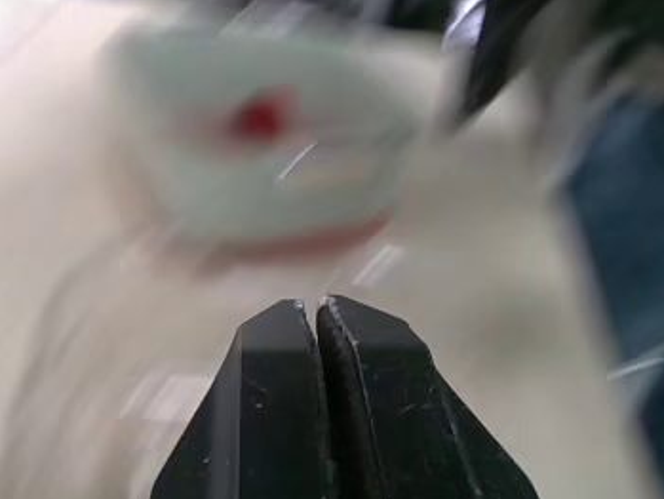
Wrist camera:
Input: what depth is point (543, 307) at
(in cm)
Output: Roughly 41.3cm from the viewpoint.
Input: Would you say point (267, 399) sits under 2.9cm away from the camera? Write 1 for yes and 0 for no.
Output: 0
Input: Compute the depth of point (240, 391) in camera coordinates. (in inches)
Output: The camera is 2.8in from point (240, 391).
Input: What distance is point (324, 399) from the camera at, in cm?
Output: Maybe 7.1cm.
